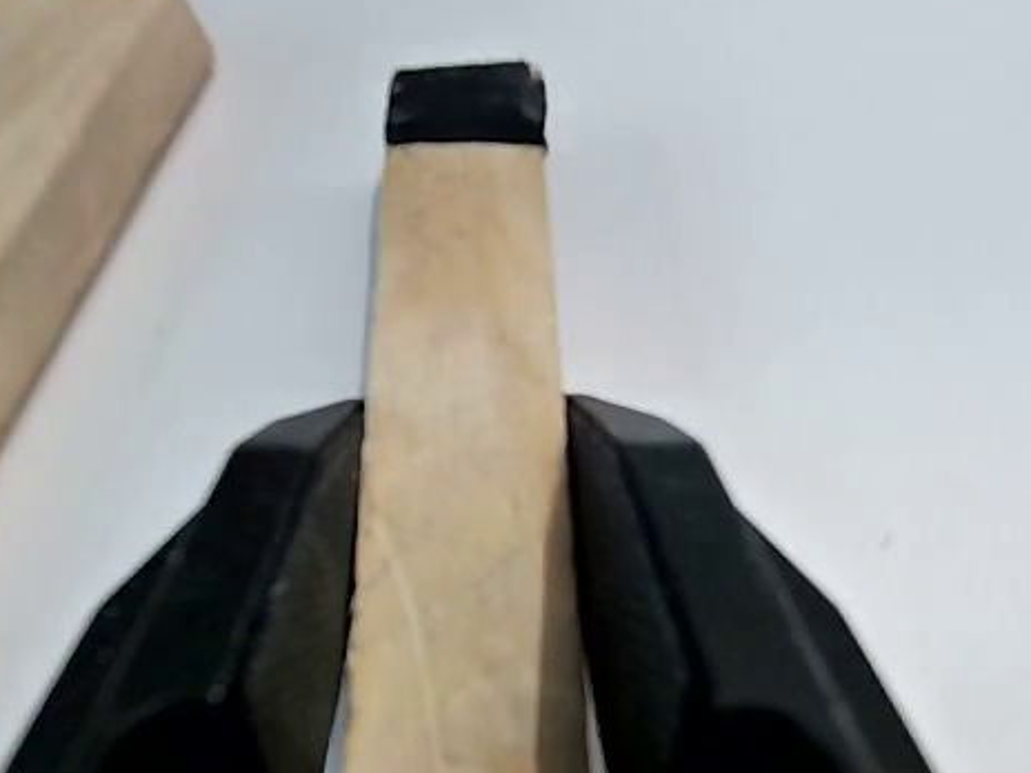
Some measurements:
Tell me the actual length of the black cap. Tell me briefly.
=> I'd put the black cap at 1.1 in.
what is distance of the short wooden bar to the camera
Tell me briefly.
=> About 4.0 in from the camera.
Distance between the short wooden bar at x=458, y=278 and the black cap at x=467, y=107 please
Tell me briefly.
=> Around 1.4 in, point to point.
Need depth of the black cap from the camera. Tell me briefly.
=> Somewhere near 4.6 in.
